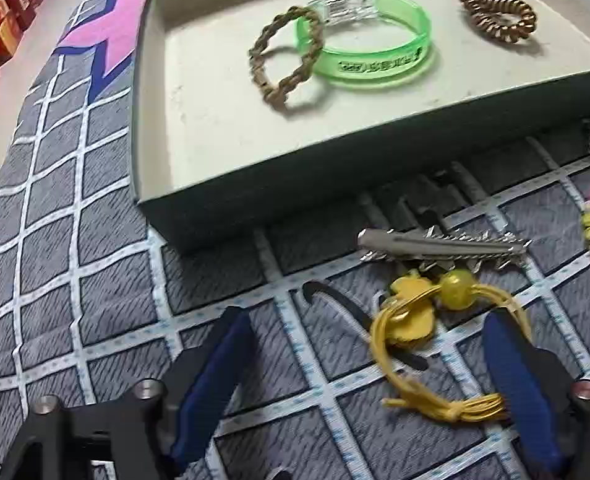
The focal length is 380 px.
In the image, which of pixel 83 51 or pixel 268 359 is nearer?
pixel 268 359

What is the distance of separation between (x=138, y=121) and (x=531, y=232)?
16.6cm

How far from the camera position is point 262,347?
124mm

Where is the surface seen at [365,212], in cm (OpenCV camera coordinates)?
(2.7, -1.0, 14.3)

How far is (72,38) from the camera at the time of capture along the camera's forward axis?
27.1 cm

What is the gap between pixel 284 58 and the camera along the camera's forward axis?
0.195m

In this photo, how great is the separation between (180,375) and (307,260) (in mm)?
66

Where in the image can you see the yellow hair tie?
[439, 345]

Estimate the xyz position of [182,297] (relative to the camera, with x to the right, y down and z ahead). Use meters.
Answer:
(-0.042, 0.021, 0.137)

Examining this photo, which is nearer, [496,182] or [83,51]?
[496,182]

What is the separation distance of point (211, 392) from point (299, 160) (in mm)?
74

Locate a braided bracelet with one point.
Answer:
(282, 67)

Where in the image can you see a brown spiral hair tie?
(496, 13)

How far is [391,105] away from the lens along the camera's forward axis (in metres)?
0.166

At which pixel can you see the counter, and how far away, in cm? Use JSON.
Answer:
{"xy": [72, 283], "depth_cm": 14.9}

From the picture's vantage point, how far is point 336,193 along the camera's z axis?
14.3cm

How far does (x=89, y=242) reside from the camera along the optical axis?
0.518 ft

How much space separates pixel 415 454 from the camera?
0.099 m

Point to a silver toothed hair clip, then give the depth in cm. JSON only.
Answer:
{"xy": [442, 246], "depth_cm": 12.5}

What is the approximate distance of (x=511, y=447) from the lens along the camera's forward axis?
9.4 cm

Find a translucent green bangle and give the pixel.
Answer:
(372, 42)

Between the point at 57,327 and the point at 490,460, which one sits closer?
the point at 490,460

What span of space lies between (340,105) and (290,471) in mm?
152
